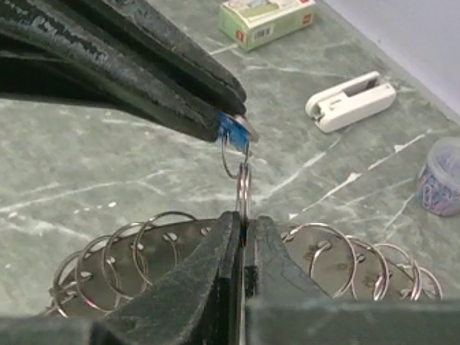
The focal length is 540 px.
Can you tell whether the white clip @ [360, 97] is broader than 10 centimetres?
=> no
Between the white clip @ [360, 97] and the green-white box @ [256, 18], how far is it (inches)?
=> around 6 inches
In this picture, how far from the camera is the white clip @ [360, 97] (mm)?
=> around 586 millimetres
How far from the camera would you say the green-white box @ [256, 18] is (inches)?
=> around 25 inches
